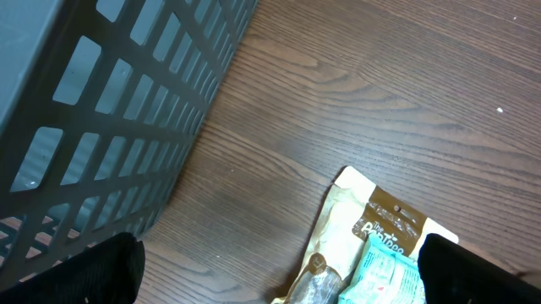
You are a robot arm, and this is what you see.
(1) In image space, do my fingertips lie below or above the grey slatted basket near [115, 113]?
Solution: The fingertips appear below the grey slatted basket near [115, 113] in the shot.
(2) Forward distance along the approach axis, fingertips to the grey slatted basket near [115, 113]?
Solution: Depth-wise, along the approach, the grey slatted basket lies in front of the fingers by 0.067 metres.
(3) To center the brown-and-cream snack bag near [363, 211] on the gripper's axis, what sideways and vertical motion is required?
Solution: Aligning the claw with the brown-and-cream snack bag near [363, 211] in the end effector's frame takes 0.104 metres to the right and 0.123 metres down.
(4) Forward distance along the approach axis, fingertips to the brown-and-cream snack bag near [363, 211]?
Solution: Depth-wise, along the approach, the brown-and-cream snack bag lies in front of the fingers by 0.178 metres.
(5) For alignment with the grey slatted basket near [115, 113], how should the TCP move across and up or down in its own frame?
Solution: Aligning the claw with the grey slatted basket near [115, 113] in gripper coordinates takes 0.082 metres to the left and 0.028 metres up.
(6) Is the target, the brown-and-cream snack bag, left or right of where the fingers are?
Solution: The lateral correction needed for the brown-and-cream snack bag is to the right.
